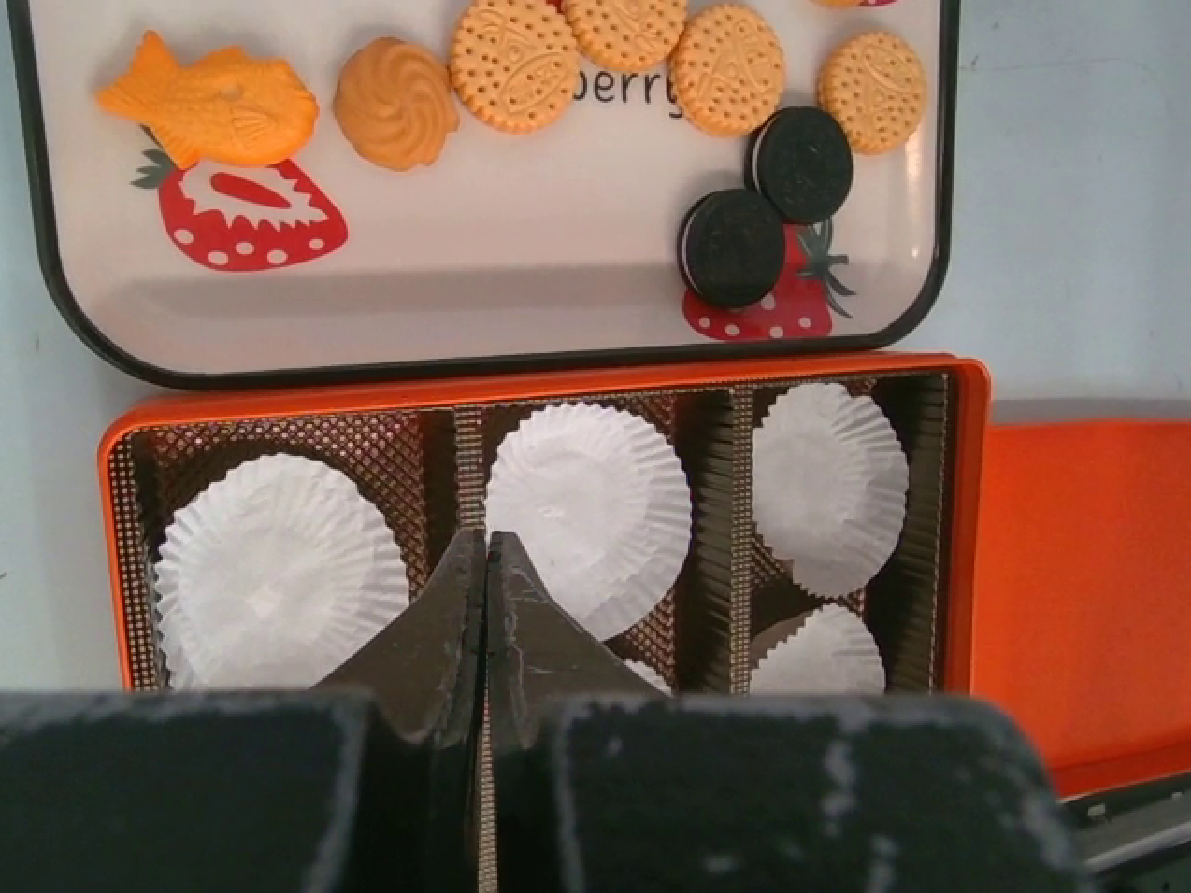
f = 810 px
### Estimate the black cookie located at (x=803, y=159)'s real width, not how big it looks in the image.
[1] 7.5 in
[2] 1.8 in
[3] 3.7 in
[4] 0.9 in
2

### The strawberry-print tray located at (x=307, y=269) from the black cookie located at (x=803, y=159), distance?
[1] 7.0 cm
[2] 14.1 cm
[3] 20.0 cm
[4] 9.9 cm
3

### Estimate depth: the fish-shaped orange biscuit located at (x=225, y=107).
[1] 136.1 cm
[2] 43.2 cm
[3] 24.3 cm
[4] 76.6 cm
3

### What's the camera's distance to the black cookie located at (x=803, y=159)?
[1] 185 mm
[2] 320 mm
2

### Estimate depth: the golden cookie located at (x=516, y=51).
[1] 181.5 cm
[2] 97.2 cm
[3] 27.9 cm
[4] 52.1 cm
3

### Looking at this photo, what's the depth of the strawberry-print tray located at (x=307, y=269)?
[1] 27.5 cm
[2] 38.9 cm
1

